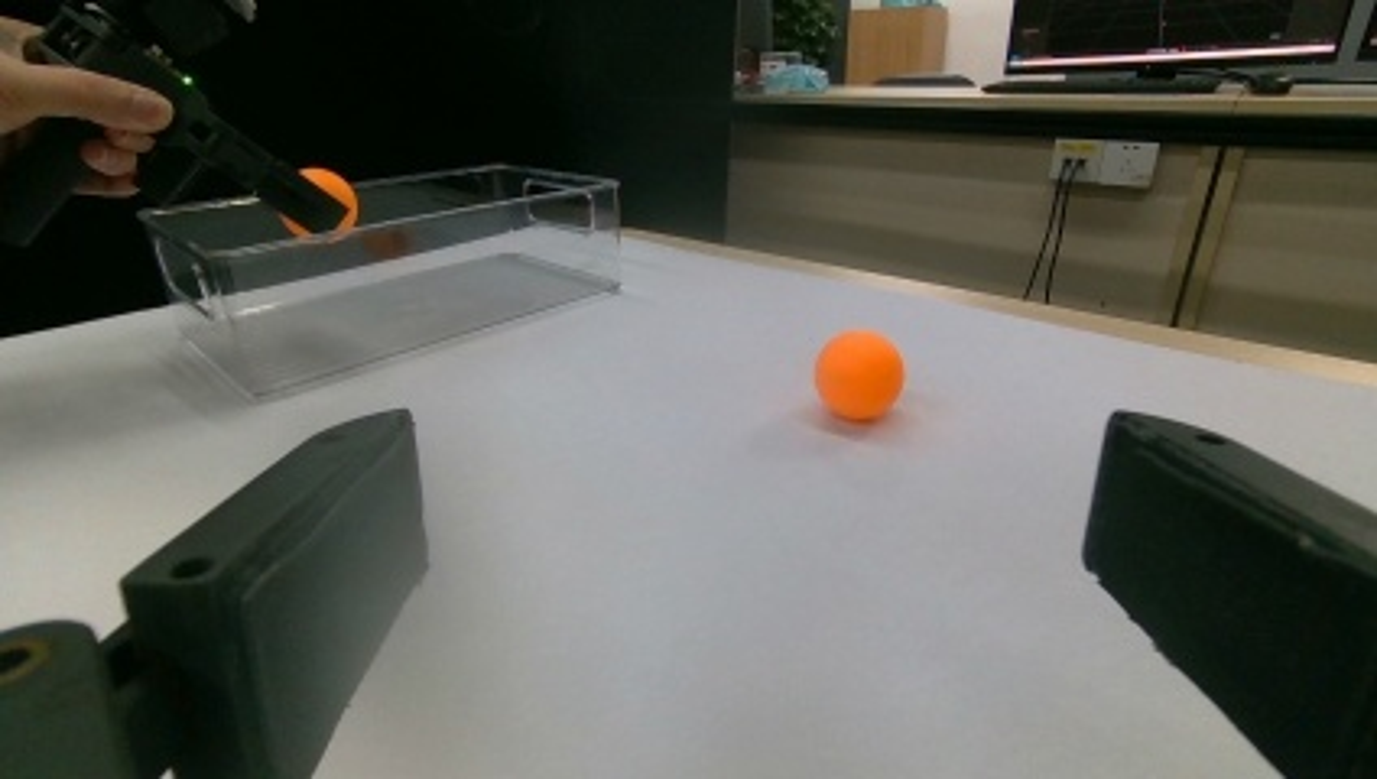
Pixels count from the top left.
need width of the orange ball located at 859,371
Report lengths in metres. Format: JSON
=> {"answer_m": 0.038}
